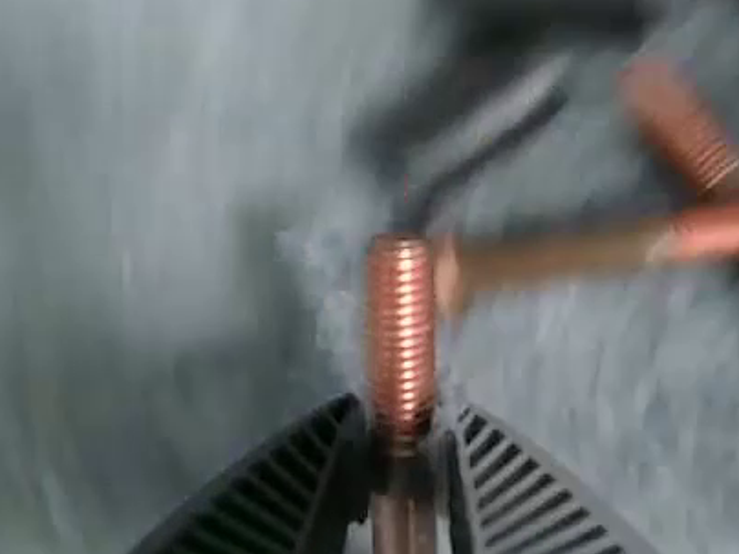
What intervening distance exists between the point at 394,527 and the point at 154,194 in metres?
0.085

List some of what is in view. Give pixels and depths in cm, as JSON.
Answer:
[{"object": "copper bolt", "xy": [401, 331], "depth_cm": 11.8}]

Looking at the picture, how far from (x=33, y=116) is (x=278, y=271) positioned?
0.064 meters

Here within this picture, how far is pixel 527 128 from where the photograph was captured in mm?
142

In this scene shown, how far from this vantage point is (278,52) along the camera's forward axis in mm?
166

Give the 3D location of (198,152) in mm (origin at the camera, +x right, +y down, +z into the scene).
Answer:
(-34, -25, 167)

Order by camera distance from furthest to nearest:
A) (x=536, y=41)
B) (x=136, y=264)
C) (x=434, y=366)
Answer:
(x=136, y=264)
(x=536, y=41)
(x=434, y=366)

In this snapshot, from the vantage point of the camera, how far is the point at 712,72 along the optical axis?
146 millimetres

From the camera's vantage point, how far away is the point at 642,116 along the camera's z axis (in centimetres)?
14.4

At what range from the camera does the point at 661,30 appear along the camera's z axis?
14.9 centimetres

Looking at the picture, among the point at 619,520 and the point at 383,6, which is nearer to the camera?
the point at 619,520

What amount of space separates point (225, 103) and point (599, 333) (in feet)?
0.281

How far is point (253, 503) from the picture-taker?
4.13 inches

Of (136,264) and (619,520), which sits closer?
(619,520)

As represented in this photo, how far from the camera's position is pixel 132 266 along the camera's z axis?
0.168 meters

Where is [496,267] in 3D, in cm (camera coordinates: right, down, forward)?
(2.2, -0.2, 14.1)

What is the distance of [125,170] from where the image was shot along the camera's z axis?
0.171m

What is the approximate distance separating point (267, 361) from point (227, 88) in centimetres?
5.5
